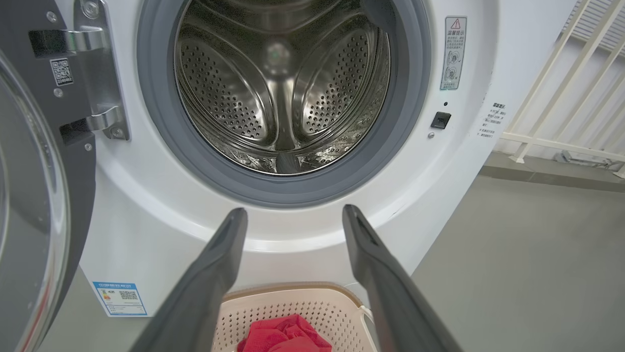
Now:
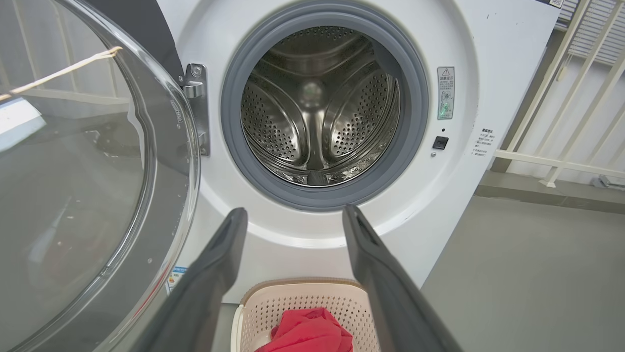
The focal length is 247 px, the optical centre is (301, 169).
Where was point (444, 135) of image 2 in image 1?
[445, 111]
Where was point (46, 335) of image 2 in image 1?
out of view
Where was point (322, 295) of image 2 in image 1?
[296, 301]
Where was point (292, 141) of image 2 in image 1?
[257, 116]
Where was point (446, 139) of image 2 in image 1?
[447, 115]
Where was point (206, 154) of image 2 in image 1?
[125, 137]
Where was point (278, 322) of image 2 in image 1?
[246, 335]
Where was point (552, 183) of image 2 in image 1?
[521, 159]
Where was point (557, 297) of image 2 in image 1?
[530, 275]
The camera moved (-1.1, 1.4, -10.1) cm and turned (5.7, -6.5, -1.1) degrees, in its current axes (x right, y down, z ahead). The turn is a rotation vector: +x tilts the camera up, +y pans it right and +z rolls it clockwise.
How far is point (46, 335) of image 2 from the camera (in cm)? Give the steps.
Match in image 1: out of view, so can't triangulate
Depth ≈ 19.1 cm
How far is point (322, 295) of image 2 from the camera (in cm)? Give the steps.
Match in image 1: (296, 301)
Lens distortion: small
Without the rotation = (296, 301) rotated by (-5.7, 6.5, 1.1) degrees = (322, 335)
Disparity in y = 335 - 295 = 40 px
Pixels from centre = 335 - 169 = 166 px
Depth = (focal length × move down - pixels from centre × move ahead) / disparity = (247 × 1.4 - 166 × (-10.1)) / 40 = (345.8 - (-1676.6)) / 40 = 2022.4 / 40 = 50.6 cm
